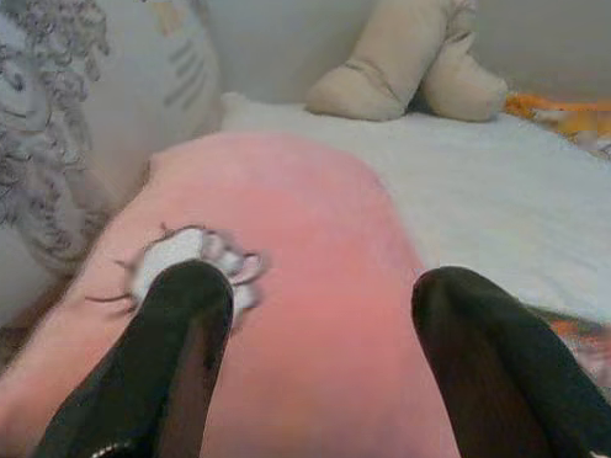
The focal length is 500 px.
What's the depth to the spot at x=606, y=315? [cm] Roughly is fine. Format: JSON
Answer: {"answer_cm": 51}
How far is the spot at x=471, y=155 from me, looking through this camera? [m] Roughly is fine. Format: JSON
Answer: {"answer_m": 0.93}
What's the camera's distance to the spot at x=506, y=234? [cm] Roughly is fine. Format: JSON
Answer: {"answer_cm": 66}
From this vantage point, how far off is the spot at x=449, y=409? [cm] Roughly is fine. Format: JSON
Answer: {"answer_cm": 10}
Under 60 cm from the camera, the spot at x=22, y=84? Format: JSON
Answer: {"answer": true}
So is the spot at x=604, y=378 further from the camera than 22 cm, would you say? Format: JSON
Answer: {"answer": true}
